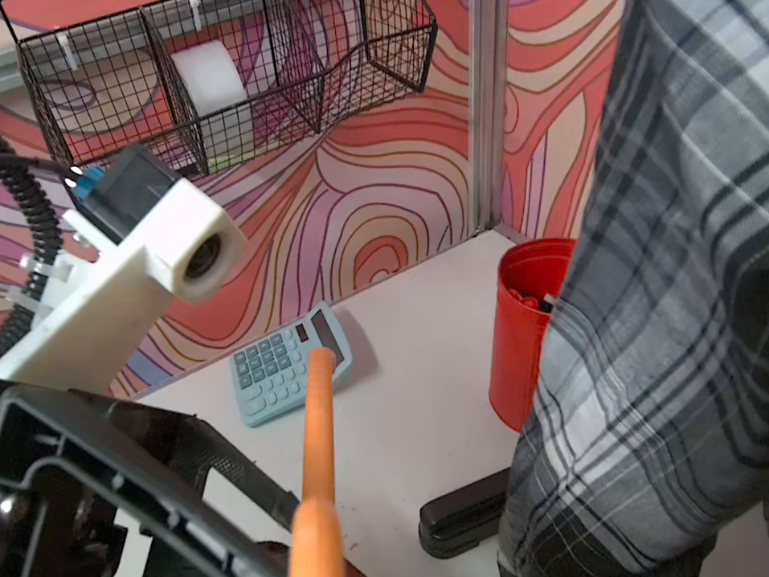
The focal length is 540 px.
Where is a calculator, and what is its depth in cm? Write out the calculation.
Location: (271, 363)
Edges: (237, 397), (344, 334)
Apparent size = √((344 - 237)² + (397 - 334)²) = 124 px
Actual size ≈ 14.5 cm
Depth = focal length × actual size / apparent size = 540 × 14.5 / 124 = 63.1 cm
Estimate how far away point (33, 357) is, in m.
0.167
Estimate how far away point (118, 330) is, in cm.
18.9
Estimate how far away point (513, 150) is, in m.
0.781
